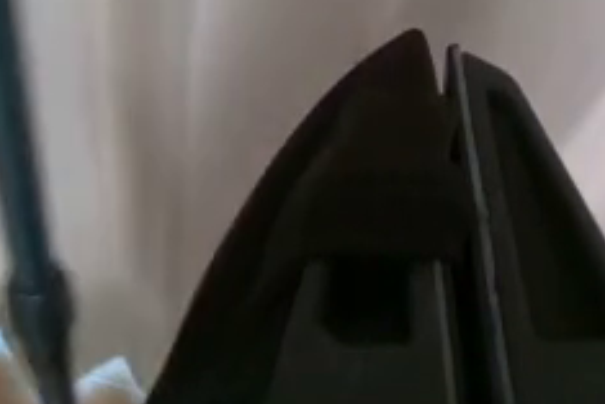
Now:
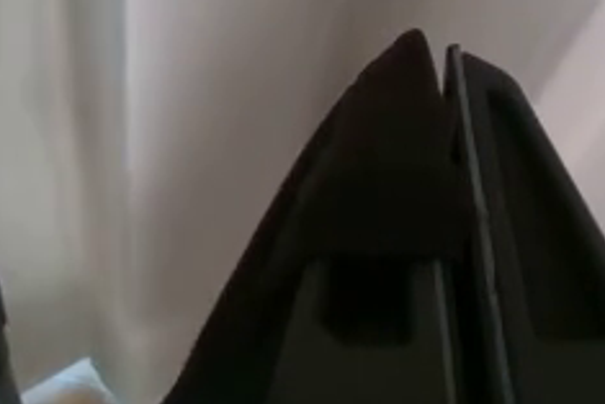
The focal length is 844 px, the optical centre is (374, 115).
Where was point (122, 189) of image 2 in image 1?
[171, 193]
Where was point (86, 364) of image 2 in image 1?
[118, 363]
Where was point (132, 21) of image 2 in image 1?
[195, 29]
